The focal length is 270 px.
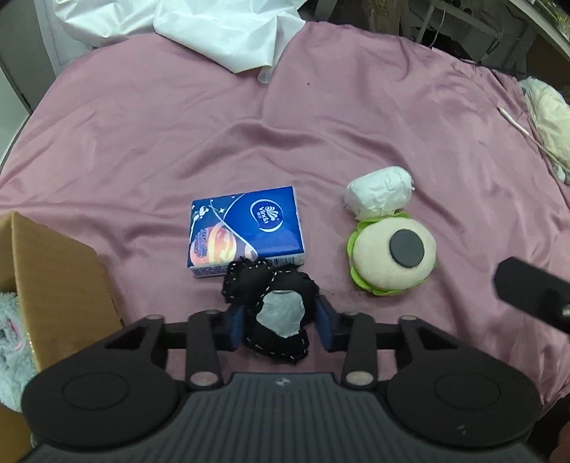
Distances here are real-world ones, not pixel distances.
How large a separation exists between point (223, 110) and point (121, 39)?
0.997 feet

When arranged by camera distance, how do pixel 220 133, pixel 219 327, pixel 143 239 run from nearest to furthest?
pixel 219 327, pixel 143 239, pixel 220 133

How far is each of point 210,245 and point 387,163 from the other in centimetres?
15.6

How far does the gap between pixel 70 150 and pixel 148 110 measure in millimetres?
101

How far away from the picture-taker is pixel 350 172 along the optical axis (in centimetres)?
20.2

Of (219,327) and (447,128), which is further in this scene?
(447,128)

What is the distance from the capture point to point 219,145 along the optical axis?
205 millimetres

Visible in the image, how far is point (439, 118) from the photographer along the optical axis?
238 mm

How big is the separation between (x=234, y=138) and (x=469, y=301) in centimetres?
21.9

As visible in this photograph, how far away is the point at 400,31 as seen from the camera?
0.536m

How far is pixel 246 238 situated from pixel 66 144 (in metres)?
0.253

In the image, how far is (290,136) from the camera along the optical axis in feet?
0.684

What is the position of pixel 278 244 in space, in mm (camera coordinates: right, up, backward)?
(-2, -4, -154)

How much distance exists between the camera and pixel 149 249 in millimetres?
174

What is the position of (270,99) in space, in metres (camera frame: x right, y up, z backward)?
(-0.010, 0.127, -0.221)

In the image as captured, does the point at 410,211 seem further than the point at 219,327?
Yes

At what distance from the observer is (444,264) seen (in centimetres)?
16.4

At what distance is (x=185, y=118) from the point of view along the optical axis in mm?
223

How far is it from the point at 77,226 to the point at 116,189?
48mm

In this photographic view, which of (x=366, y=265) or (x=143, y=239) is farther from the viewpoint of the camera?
(x=143, y=239)

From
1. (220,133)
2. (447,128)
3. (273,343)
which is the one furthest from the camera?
(447,128)

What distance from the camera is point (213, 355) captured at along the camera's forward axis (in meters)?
0.070

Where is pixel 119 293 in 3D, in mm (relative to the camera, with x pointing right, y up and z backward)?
(-116, -40, -161)
